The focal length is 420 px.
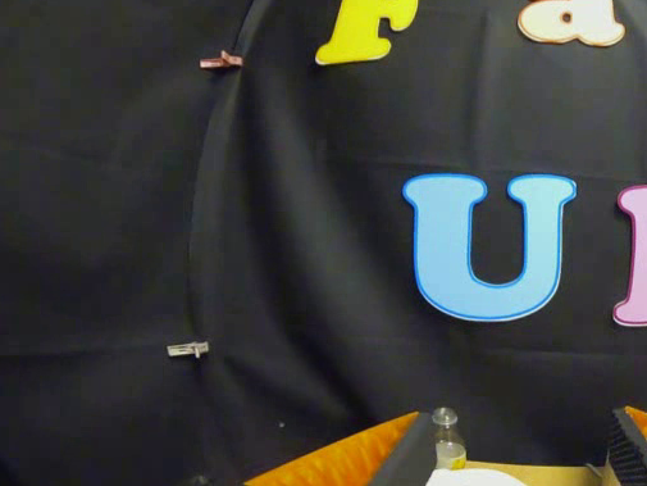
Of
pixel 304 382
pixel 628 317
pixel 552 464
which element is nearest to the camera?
pixel 628 317

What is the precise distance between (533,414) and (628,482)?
0.71m

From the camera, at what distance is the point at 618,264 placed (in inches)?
23.34

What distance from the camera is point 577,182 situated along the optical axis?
0.63 metres

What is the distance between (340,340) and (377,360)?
0.09 m

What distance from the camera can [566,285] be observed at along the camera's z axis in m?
0.64

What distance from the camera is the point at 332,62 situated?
869mm

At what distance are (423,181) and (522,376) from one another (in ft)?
1.53

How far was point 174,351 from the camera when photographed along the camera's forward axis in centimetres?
87.5

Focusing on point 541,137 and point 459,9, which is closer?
point 541,137

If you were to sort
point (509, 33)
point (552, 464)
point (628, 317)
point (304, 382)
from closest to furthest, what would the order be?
point (628, 317) → point (552, 464) → point (509, 33) → point (304, 382)

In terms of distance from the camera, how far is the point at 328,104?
0.86 meters

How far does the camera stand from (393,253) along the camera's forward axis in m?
0.79

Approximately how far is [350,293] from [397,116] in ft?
1.35

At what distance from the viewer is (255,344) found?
0.92 metres

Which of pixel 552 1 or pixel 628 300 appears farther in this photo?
pixel 552 1

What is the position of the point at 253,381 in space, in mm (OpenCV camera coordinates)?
(-194, 356, 926)

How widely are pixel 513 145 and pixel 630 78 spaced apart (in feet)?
1.00

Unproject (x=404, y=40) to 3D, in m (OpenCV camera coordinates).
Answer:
(0.135, -0.500, 0.796)

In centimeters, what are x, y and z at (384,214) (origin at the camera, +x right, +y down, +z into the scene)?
(12.1, -6.2, 80.0)

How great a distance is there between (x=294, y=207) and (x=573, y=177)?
570mm

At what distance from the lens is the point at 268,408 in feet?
3.00
